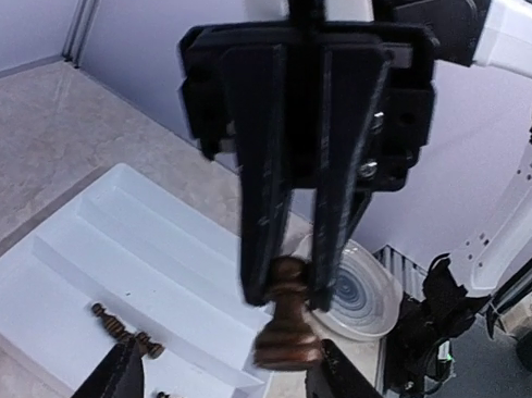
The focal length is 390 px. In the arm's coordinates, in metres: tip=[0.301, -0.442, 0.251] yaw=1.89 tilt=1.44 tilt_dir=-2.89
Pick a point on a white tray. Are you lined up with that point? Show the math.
White tray: pixel (126, 247)
Going straight down, the gripper lands at: (223, 359)
Offset right in the image ≈ -0.007 m
Offset up in the image ≈ 0.243 m
Image right, in the arm's axes = (cos(yaw), sin(yaw)) = (cos(1.89), sin(1.89)) = (-0.314, 0.949)
Image up, in the arm's axes = (-sin(yaw), cos(yaw)) = (-0.949, -0.314)
Move = offset right * image right + offset up * image up = -0.007 * (-0.314, 0.949) + 0.243 * (-0.949, -0.314) = (-0.228, -0.083) m
Target = tip + move = (0.301, -0.442) + (-0.228, -0.083) = (0.073, -0.525) m
Length of the move = sqrt((-0.228)^2 + (-0.083)^2) = 0.243 m
Lined up (within 0.02 m)? 0.243 >= 0.02, so no
